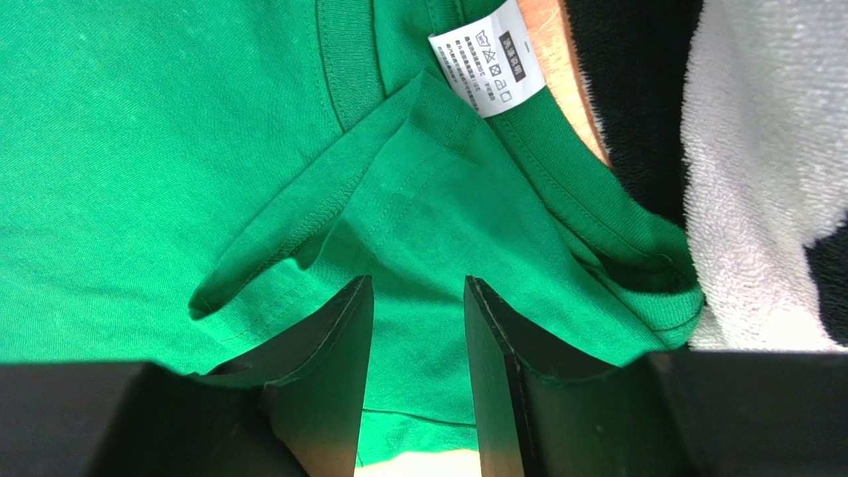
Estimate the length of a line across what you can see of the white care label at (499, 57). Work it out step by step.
Real size ≈ 2.9 cm
Opposite edges: (449, 82), (531, 43)
Size in pixels = √((531 − 449)² + (82 − 43)²) = 91 px
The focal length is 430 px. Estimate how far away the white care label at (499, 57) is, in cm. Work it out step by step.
Depth = focal length × real size / size in pixels = 430 × 2.9 / 91 = 13.7 cm
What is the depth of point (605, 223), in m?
0.163
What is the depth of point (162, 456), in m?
0.036
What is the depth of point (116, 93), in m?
0.165
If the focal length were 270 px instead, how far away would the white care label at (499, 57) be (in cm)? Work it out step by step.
Depth = focal length × real size / size in pixels = 270 × 2.9 / 91 = 8.6 cm
